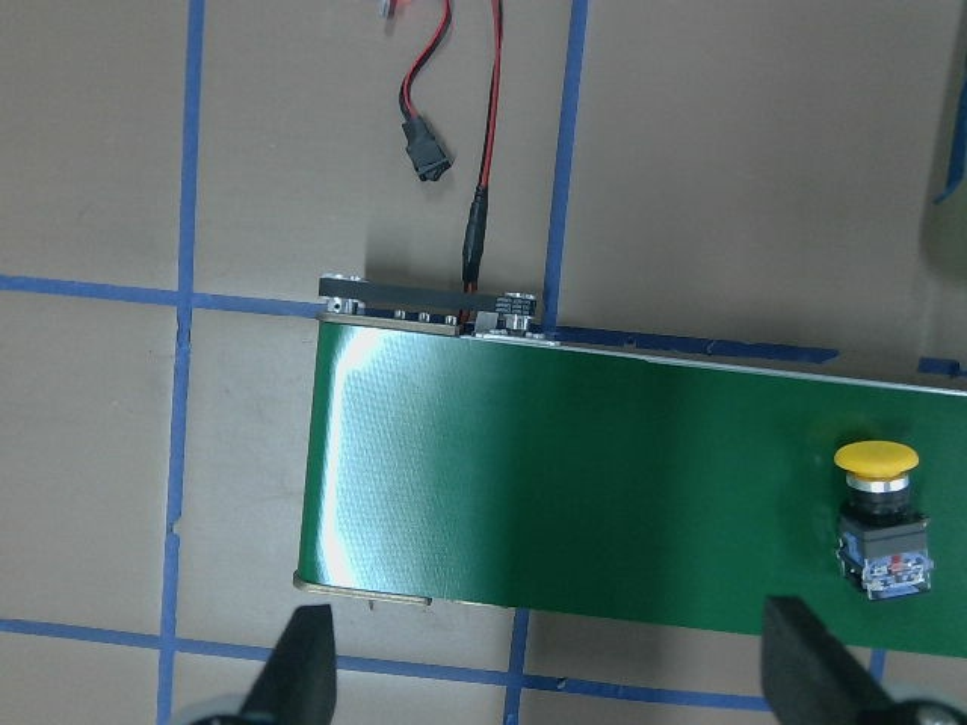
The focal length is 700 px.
gripper advance needed to reach the yellow button:
21.1 cm
the yellow button lateral side vs the fingertips:
right
